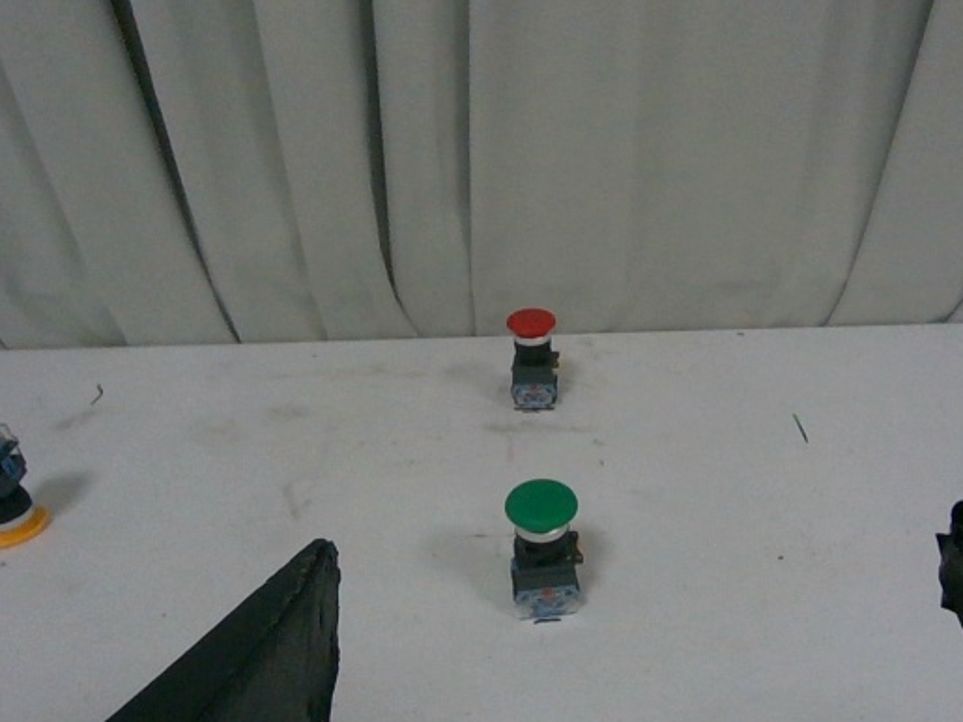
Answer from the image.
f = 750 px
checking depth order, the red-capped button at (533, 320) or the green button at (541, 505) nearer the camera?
green button
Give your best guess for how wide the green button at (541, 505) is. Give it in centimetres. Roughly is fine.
4
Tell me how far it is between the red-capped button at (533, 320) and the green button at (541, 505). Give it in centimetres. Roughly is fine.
21
